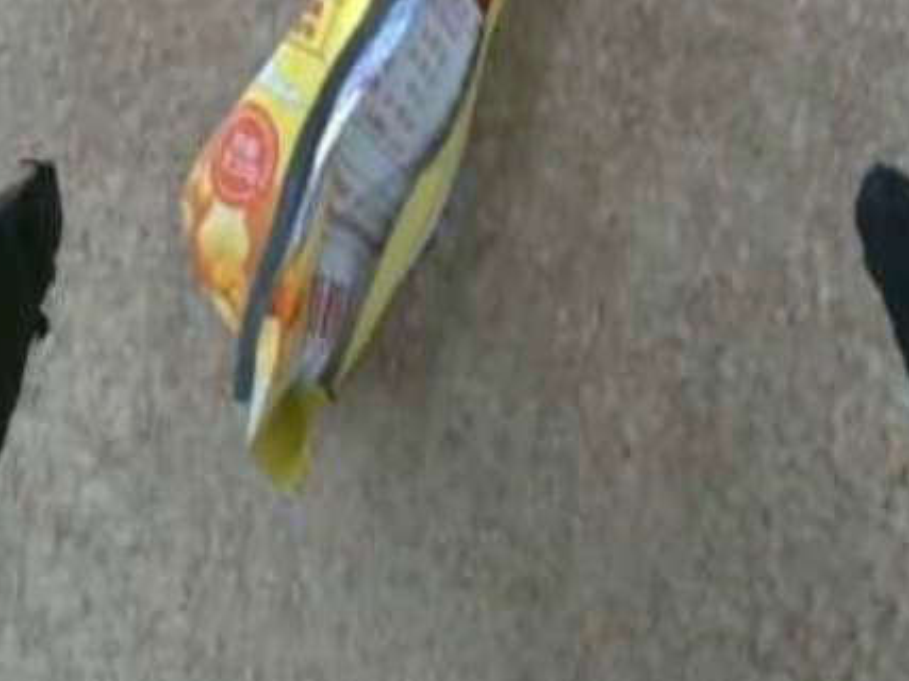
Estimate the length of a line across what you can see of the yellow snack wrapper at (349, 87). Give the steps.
Physical size ≈ 4.3 cm
Opposite edges: (277, 48), (464, 150)
Size in the image = √((464 − 277)² + (150 − 48)²) = 213 px
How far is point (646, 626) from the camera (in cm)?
19.0
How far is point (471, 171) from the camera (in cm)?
21.8
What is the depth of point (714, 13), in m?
0.203
